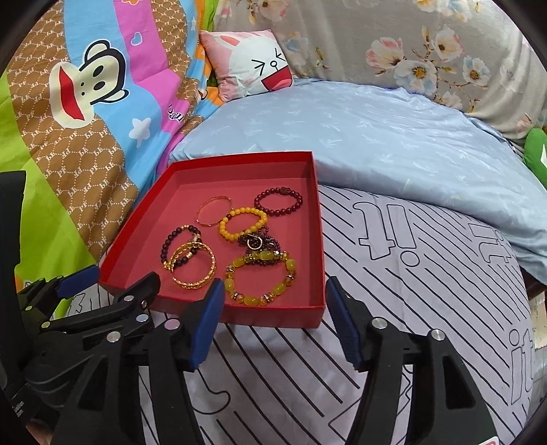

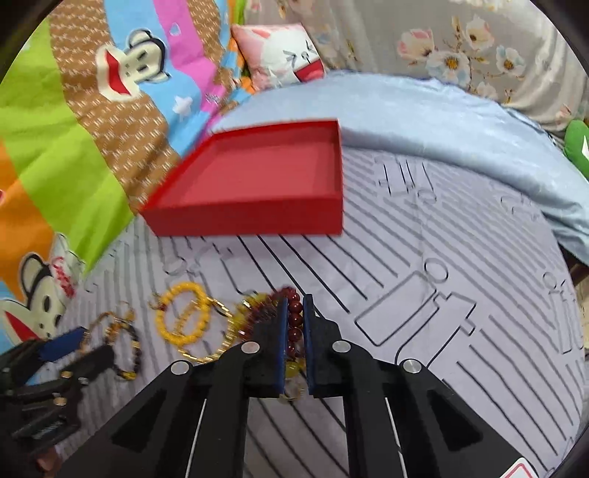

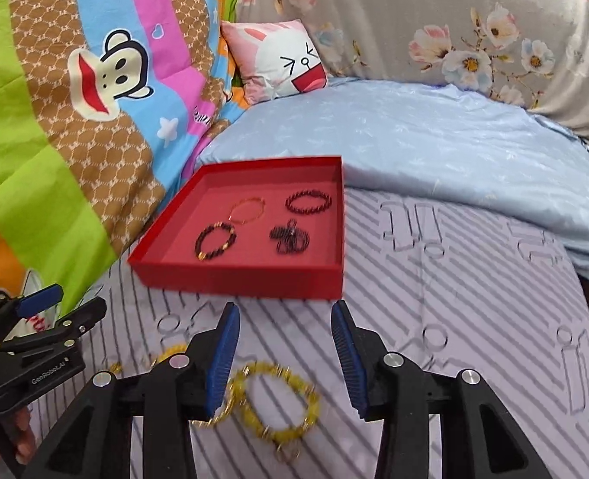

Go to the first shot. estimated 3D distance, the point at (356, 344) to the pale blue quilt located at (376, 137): 16.5 in
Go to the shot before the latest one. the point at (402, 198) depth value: 10.1 in
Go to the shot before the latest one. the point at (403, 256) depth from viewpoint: 7.8 in
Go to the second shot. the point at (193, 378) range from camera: 2.5 in
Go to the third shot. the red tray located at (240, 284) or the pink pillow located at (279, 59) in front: The red tray
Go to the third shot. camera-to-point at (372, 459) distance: 5.6 in
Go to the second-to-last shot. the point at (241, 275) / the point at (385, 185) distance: 8.3 in
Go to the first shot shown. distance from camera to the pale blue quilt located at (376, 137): 14.5 in
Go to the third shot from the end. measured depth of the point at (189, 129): 17.9 in
